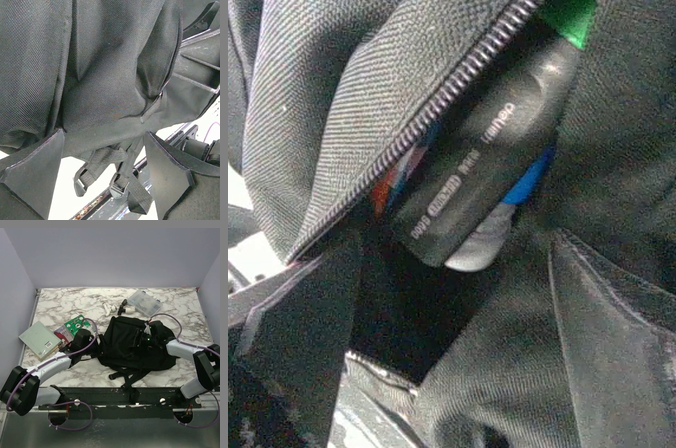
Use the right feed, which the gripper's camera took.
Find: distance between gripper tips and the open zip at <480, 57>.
7.1cm
